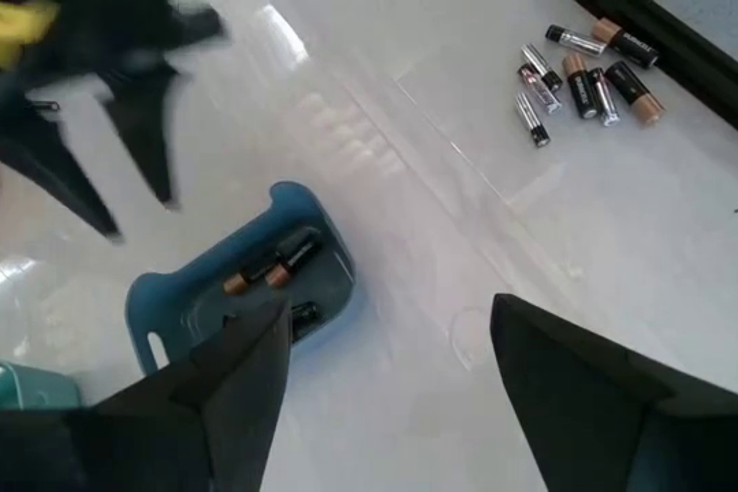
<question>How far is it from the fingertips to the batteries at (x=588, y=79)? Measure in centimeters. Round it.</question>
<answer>About 29 cm</answer>
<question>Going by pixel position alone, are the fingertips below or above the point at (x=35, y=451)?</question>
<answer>Above</answer>
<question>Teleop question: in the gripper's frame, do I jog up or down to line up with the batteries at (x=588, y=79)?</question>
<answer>Up</answer>
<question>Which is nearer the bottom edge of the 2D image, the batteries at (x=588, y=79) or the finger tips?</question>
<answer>The finger tips</answer>
